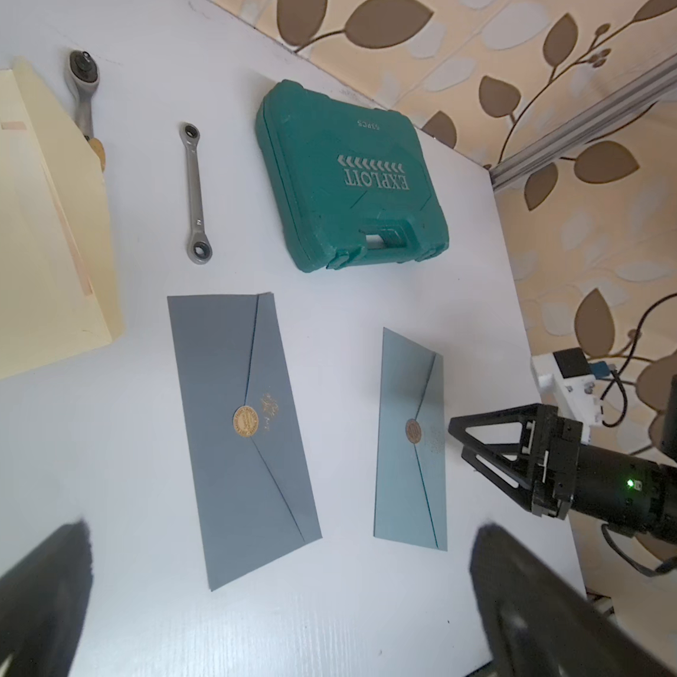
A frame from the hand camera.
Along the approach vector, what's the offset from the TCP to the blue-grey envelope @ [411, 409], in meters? Close to 0.315 m.
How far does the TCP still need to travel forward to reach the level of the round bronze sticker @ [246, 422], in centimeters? The round bronze sticker @ [246, 422]: 21.3 cm.
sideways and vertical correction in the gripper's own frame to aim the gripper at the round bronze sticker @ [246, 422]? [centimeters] Move the gripper 3.2 cm to the left and 14.5 cm down.
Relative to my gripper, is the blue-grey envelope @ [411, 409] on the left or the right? Right, that's it.
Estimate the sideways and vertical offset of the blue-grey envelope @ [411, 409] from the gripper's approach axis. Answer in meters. The sideways and vertical offset from the gripper's axis to the blue-grey envelope @ [411, 409] is 0.154 m to the right and 0.213 m down.
